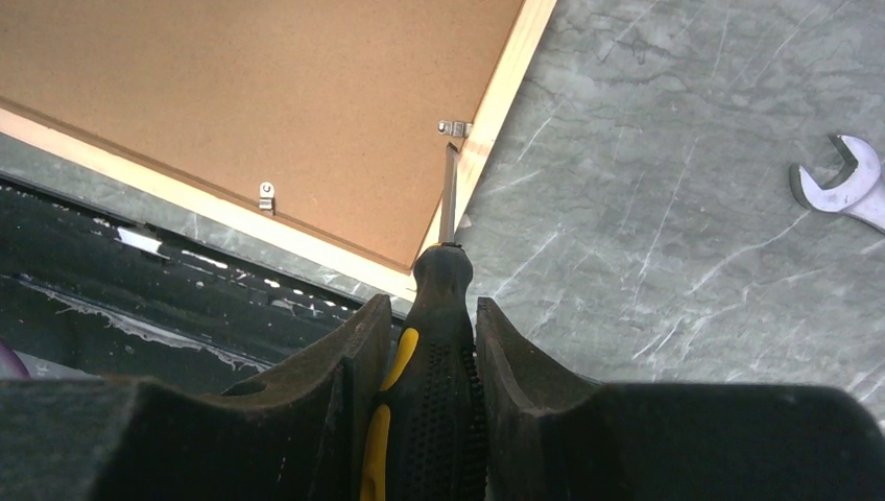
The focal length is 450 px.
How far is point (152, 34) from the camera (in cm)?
25.5
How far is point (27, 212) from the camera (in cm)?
29.7
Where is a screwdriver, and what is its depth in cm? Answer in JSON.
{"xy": [425, 440], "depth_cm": 9.8}
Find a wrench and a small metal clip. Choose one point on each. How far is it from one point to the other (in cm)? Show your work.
Wrench: pixel (850, 195), depth ≈ 25.7 cm
Small metal clip: pixel (265, 190), depth ≈ 27.7 cm
Gap across the image ≈ 34.3 cm
Depth gap = 27.7 − 25.7 = 2.0 cm
Straight-line distance = √(gap across the image² + depth gap²) = √(34.3² + 2.0²) = 34.4 cm
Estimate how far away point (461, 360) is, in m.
0.117
